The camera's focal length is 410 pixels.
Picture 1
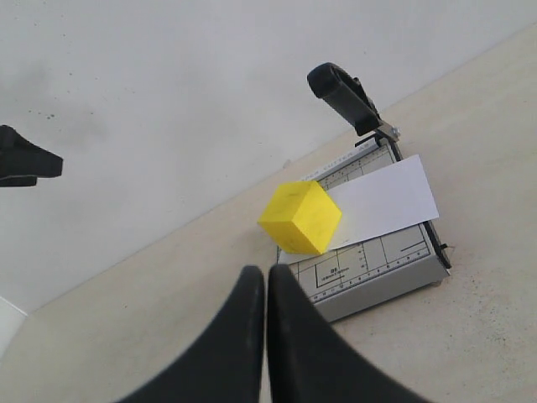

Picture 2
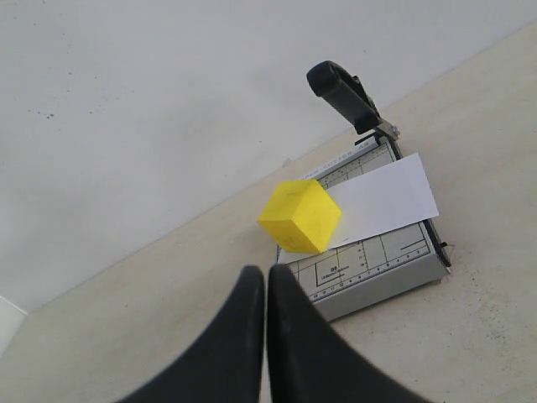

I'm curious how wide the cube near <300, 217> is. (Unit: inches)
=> 3.3 inches.
